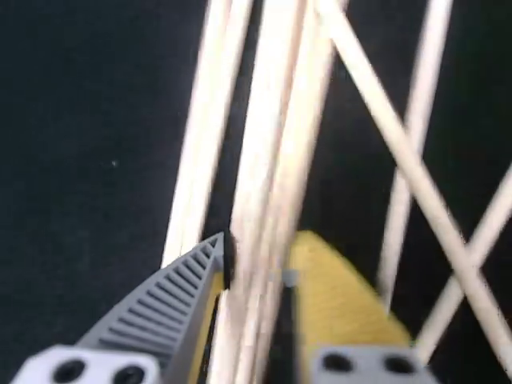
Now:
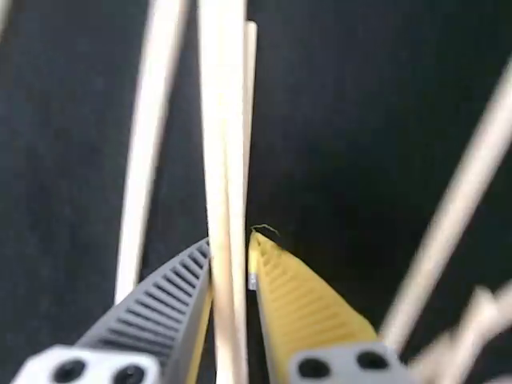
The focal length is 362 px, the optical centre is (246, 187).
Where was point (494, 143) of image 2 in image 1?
out of view
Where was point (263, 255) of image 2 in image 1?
moved
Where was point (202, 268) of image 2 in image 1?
moved
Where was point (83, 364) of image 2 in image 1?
on the gripper
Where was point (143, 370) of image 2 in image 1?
on the gripper
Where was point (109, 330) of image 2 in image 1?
on the gripper
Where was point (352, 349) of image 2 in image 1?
on the gripper
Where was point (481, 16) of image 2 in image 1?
out of view
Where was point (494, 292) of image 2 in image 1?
out of view
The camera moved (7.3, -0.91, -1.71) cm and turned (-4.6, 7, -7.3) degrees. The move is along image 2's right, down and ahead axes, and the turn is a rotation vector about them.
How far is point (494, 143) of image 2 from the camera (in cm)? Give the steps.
In image 1: out of view, so can't triangulate
Estimated depth: about 11.0 cm
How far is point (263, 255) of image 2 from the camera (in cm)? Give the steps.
In image 1: it moved, so can't triangulate
Estimated depth: about 11.7 cm
